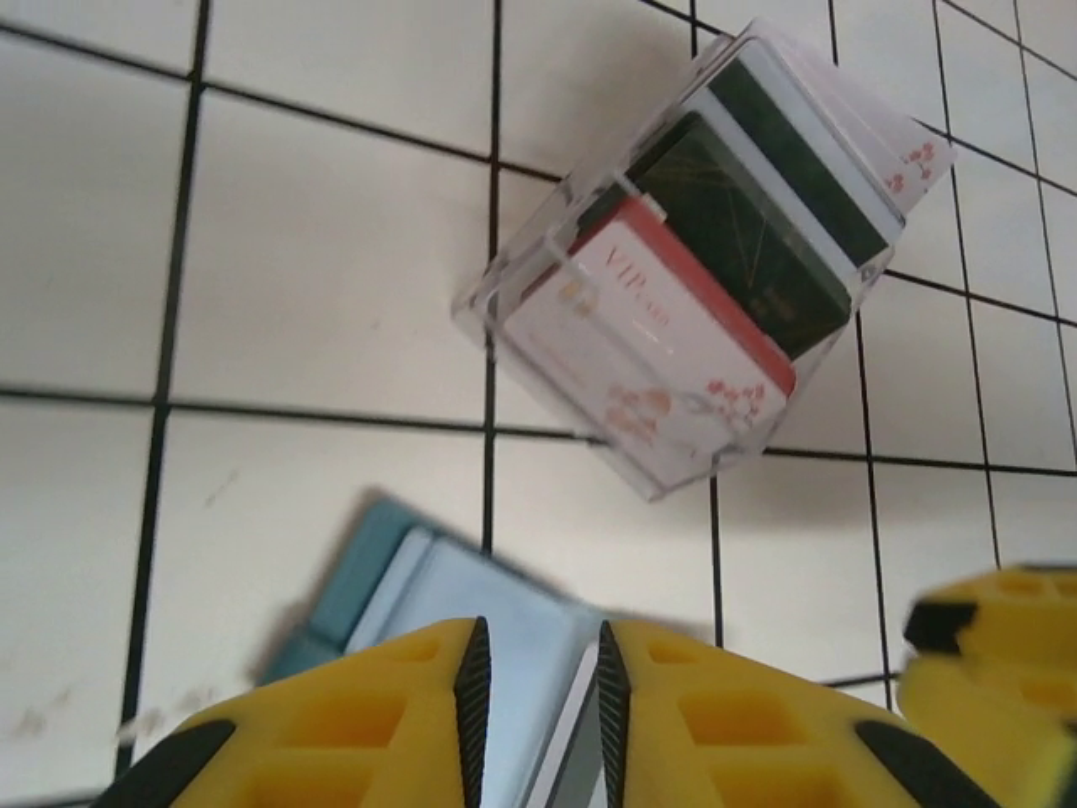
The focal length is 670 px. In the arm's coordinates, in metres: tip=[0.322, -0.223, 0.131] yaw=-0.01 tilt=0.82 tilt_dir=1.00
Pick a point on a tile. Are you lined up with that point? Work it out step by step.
Tile: at (91, 133)
Going straight down, the gripper lands at: (345, 595)
Offset right in the picture ≈ -0.077 m
Offset up in the picture ≈ 0.127 m
Picture right, in the arm's axes = (cos(yaw), sin(yaw)) = (cos(-0.01), sin(-0.01)) = (1.000, -0.010)
Picture up, in the arm's axes = (-sin(yaw), cos(yaw)) = (0.010, 1.000)
Move = offset right · picture right + offset up · picture up = -0.077 · (1.000, -0.010) + 0.127 · (0.010, 1.000) = (-0.076, 0.128) m
New position = tip + move = (0.322, -0.223) + (-0.076, 0.128) = (0.246, -0.095) m
Length of the move = √((-0.076)² + 0.128²) = 0.149 m
Lined up (within 0.02 m)? 0.149 ≥ 0.02, so no
